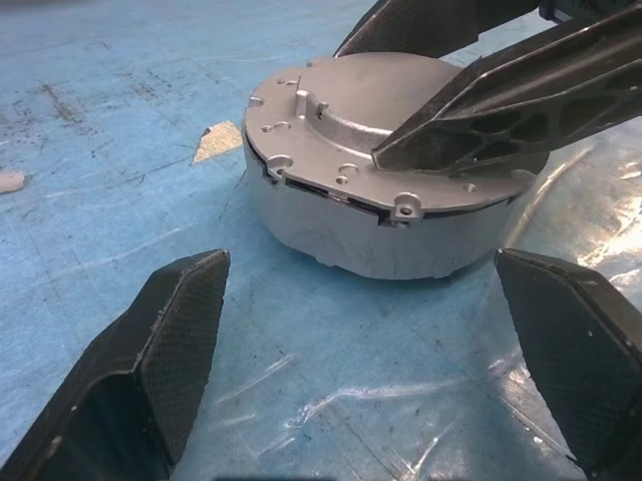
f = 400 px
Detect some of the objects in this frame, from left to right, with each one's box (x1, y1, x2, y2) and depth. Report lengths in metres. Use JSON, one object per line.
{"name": "small beige piece", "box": [0, 171, 26, 193], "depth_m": 0.156}
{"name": "clear plastic sheet", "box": [174, 119, 642, 481], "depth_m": 0.102}
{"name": "small beige piece", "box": [193, 121, 243, 163], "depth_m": 0.182}

